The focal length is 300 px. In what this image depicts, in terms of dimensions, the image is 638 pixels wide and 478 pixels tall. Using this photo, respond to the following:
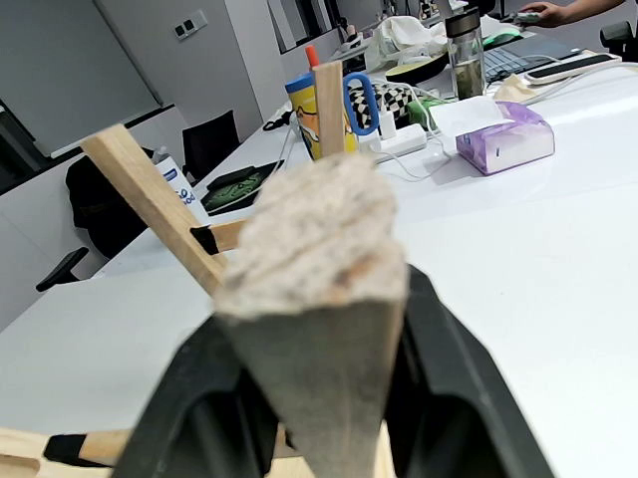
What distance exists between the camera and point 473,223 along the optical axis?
38.2 centimetres

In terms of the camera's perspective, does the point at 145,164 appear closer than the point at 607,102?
Yes

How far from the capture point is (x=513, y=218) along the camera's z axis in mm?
362

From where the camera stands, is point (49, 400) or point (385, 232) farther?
point (49, 400)

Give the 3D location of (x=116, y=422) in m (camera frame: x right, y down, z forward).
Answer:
(-0.229, 0.187, 0.332)

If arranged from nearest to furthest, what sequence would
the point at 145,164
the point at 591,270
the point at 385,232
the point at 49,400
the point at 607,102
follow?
the point at 385,232, the point at 145,164, the point at 591,270, the point at 49,400, the point at 607,102

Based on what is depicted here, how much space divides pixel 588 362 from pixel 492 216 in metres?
0.21

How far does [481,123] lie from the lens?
0.44 m

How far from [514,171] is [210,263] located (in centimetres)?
45.7

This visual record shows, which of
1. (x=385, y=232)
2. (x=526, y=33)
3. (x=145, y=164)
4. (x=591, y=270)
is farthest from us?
(x=526, y=33)

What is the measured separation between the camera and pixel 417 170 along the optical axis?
0.56 m

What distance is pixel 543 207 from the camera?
1.181 feet

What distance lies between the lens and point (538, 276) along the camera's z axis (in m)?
0.29

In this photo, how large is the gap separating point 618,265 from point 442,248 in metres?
0.16

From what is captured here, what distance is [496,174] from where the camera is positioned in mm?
451

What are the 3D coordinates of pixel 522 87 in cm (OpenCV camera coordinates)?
(41.6, -34.8, 63.8)

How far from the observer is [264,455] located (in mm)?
68

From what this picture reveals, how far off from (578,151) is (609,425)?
384mm

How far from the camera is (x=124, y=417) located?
0.33 metres

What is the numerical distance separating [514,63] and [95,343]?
1.12 metres

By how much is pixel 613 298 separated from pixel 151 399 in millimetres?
328

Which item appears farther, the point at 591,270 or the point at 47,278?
the point at 47,278

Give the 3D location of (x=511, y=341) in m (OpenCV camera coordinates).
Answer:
(0.153, 0.073, 0.250)
